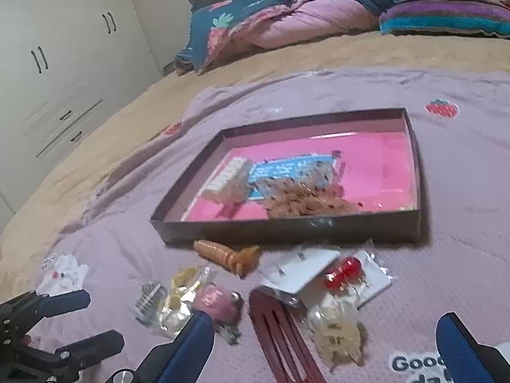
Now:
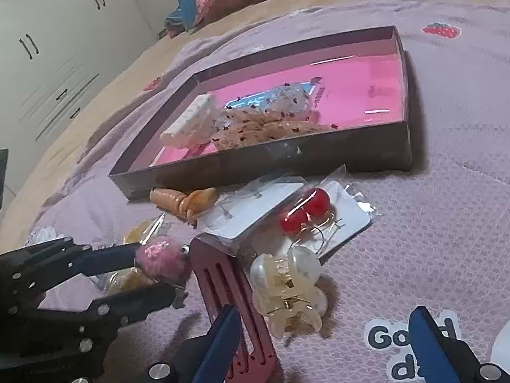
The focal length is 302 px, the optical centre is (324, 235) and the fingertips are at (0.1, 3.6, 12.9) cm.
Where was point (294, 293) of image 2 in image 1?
[342, 333]
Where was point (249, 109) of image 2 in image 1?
[287, 181]
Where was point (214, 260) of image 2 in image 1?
[270, 307]
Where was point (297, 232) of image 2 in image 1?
[337, 289]
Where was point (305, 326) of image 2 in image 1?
[345, 357]
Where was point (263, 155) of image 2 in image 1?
[304, 225]
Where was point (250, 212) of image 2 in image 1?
[300, 272]
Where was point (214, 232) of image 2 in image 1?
[272, 286]
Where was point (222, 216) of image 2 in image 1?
[276, 273]
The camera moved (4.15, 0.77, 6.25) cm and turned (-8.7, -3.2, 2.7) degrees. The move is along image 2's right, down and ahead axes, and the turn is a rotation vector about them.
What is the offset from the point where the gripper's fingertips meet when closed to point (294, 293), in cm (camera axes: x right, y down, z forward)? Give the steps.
Match in image 1: (342, 333)
Lens distortion: small
With the camera's turn undone = (342, 333) rotated by (8.7, 3.2, -2.7) degrees = (361, 283)
Disparity in x = 361 - 294 = 67 px
Pixels from centre = 361 - 324 = 37 px
Depth = (focal length * move right - pixels from centre * move ahead) / disparity = (302 * 4.15 - 37 * 6.25) / 67 = (1253.3 - 231.25) / 67 = 1022.05 / 67 = 15.3 cm
Right of the camera = (x - centre x) * depth / focal length = (294 - 324) * 15.3 / 302 = -1.5 cm
Down from the camera = (y - centre y) * depth / focal length = (293 - 235) * 15.3 / 302 = 2.9 cm
From the fingertips = (right, down, depth) - fingertips = (-1.5, 2.9, 15.3) - (0.1, 3.6, 12.9) = (-1.6, -0.7, 2.4) cm
If I closed now, would that point be between the fingertips? no
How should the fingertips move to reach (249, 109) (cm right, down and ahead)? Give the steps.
Match in image 1: (287, 181)
Lens distortion: too large to triangulate
Depth by eye ≈ 24.4 cm
Right of the camera ≈ -6.6 cm
Down from the camera ≈ -11.0 cm
From the fingertips = (right, down, depth) - fingertips = (-6.6, -11.0, 24.4) - (0.1, 3.6, 12.9) = (-6.7, -14.6, 11.5) cm
If I closed now, would that point be between the fingertips? no
